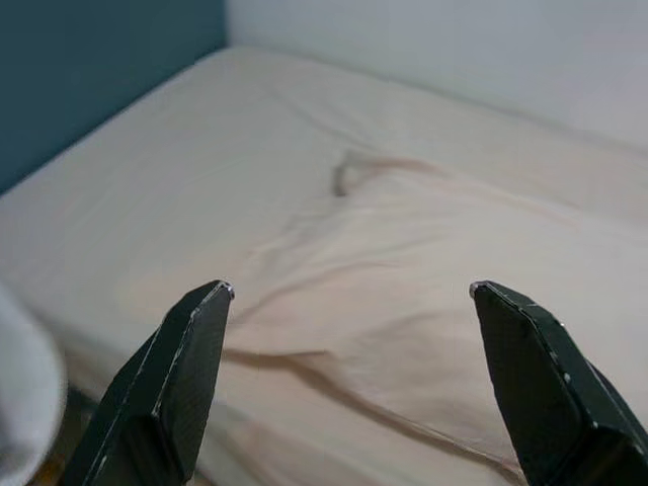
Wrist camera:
- pixel (306, 82) rearward offset from pixel (562, 441) (m): 0.871
- pixel (257, 437) depth (from camera) (m): 0.453
- camera-to-pixel (570, 350) distance (m): 0.077
- point-to-point distance pixel (244, 352)–pixel (570, 350) (m): 0.421
- pixel (388, 259) range from camera (m): 0.442
- pixel (244, 352) depth from viewpoint (m): 0.462
- pixel (506, 357) to pixel (306, 82) dist (m): 0.939
- d(pixel (562, 441), pixel (257, 437)) (m): 0.436
